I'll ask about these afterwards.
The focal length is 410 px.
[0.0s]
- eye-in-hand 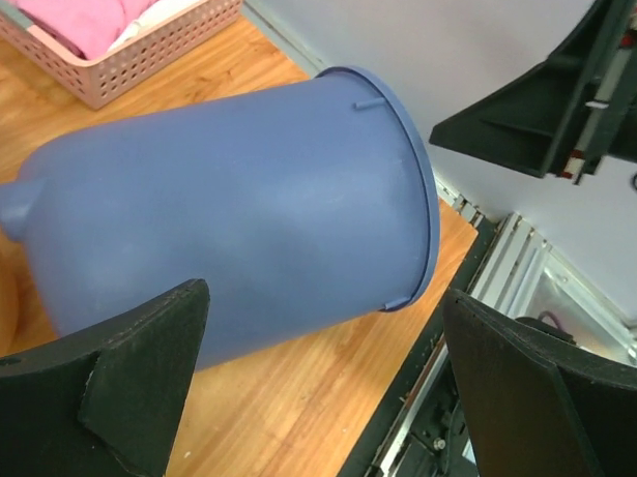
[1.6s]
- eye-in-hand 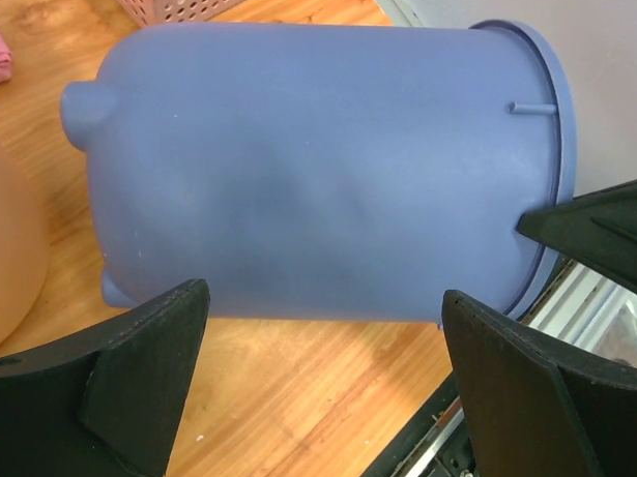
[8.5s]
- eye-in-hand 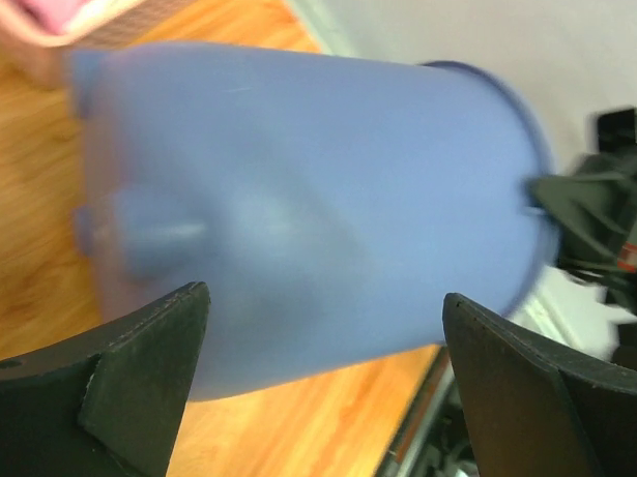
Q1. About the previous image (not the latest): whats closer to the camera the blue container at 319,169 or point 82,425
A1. point 82,425

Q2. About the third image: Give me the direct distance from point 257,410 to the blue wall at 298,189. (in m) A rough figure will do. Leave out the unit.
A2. 0.27

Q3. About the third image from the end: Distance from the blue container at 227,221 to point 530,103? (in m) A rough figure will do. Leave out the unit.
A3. 0.20

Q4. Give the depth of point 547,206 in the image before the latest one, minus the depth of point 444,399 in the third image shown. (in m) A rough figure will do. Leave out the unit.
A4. -0.28

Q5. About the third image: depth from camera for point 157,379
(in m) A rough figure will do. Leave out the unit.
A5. 0.11

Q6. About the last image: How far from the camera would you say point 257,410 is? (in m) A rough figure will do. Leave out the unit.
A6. 0.37

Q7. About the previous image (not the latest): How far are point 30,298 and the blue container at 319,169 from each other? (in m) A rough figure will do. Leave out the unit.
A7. 0.27

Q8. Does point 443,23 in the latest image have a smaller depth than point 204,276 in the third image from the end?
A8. Nope.

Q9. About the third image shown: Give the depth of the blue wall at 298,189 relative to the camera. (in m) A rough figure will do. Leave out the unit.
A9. 0.18

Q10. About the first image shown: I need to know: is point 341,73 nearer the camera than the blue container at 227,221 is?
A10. Nope.

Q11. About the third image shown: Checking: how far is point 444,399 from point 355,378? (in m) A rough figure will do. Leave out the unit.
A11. 0.14

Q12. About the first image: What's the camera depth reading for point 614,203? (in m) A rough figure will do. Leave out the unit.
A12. 0.57

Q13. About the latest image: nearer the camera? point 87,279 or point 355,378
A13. point 87,279

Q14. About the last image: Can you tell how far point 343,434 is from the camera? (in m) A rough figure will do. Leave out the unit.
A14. 0.42

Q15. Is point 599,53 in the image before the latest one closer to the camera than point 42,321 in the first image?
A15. Nope.

